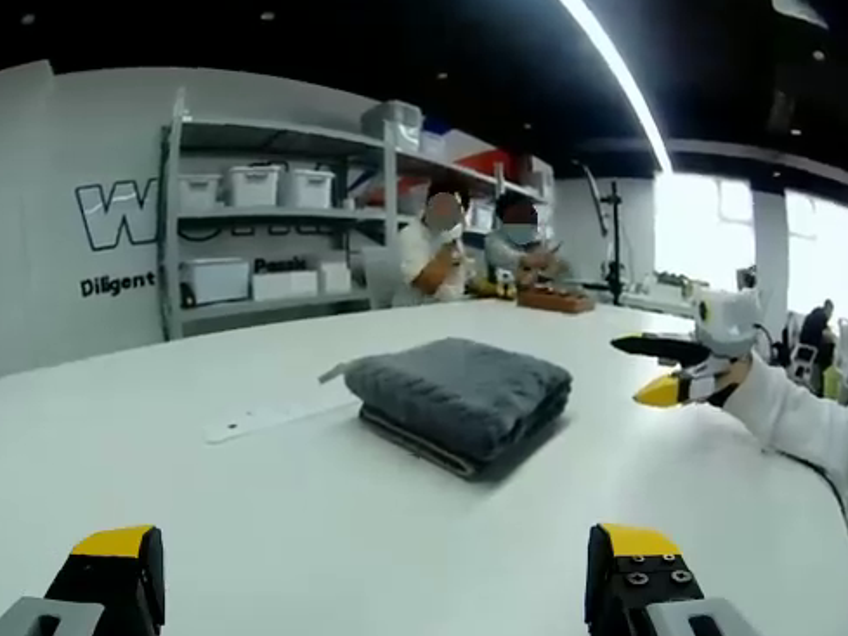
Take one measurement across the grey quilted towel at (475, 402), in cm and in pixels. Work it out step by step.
Real span ≈ 20.3 cm
Edges: (345, 368), (548, 421)
Span in the image = sqrt((548 - 345)^2 + (421 - 368)^2) = 210 px
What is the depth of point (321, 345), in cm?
71.9
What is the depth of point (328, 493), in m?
0.258
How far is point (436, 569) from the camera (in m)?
0.182
